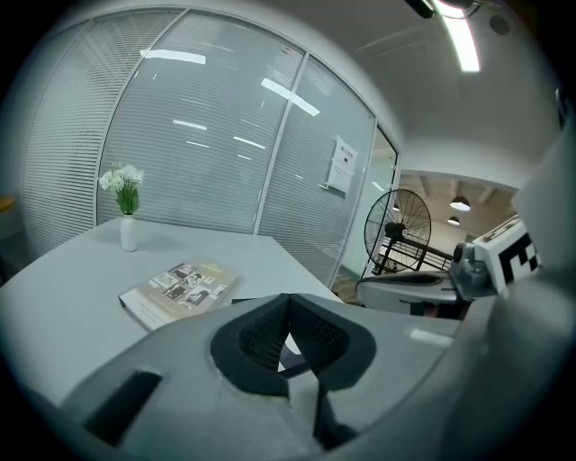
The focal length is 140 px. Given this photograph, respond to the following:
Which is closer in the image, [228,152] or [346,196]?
[228,152]

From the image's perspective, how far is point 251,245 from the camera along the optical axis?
70.1 cm

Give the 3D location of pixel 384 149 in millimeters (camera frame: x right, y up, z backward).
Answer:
(1428, 1177, -1598)

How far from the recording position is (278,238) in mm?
1033

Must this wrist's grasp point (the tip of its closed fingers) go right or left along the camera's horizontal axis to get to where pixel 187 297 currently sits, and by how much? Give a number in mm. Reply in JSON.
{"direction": "left", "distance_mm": 213}

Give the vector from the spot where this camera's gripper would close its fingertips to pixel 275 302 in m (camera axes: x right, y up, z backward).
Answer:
(-0.017, -0.001, 0.016)

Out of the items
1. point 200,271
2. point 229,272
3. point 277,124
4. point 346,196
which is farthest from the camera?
point 346,196

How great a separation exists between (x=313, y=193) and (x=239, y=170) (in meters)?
0.60

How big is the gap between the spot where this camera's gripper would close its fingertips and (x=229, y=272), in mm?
311

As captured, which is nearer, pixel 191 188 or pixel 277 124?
pixel 191 188

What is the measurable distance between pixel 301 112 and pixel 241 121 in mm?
472

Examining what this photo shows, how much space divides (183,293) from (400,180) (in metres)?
3.08

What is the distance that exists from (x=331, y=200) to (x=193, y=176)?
109.1 centimetres

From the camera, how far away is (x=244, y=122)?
2.222 ft

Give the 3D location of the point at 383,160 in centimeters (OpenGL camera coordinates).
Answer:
(142.1, 102.1, -165.4)

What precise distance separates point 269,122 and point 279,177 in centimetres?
37.6

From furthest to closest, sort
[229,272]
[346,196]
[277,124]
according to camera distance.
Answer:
[346,196]
[277,124]
[229,272]

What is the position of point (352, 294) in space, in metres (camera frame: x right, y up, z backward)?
(0.930, -0.958, -1.758)

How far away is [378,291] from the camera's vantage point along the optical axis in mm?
109

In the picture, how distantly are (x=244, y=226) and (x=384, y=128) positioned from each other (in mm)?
2123

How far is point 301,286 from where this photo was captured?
1.460ft

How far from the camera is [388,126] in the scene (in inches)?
53.59

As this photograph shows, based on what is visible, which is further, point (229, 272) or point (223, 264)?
point (223, 264)

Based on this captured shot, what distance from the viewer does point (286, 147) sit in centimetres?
86.4

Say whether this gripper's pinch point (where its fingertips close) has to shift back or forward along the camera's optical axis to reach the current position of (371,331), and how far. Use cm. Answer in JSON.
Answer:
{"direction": "back", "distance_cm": 6.0}

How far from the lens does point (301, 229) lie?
1129 mm

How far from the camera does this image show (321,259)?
1.38 meters
